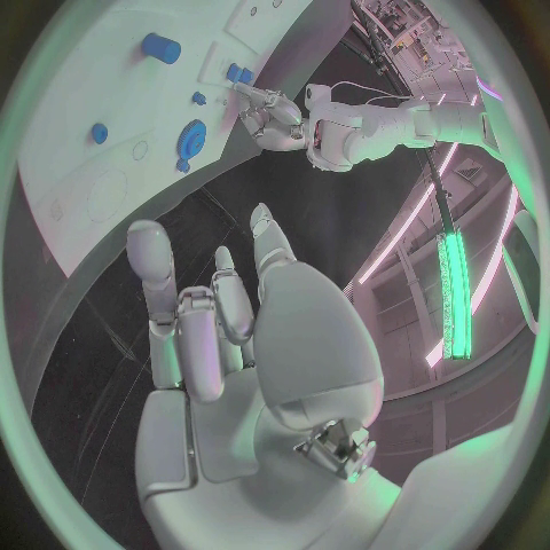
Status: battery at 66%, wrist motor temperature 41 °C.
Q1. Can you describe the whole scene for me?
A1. A large pale robotic hand fills the foreground, while a second robot arm reaches toward a white panel fitted with blue parts. The floor is dark, and pink light strips and a bright green light glow on the right. The view is round and distorted, as if through a fisheye lens.

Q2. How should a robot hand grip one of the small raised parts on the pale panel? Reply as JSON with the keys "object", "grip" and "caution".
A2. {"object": "small blue raised part", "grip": "pinch its sides gently between the thumb and a fingertip", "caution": "line up first and avoid bumping the neighbouring parts"}

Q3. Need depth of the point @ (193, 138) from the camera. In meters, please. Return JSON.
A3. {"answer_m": 0.19}

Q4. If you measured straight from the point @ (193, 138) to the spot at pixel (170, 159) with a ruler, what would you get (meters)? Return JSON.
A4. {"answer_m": 0.05}

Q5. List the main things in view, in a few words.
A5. Robot hands, robot arm, white panel, blue parts, glowing green light, pink light strips

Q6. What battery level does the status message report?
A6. 66%

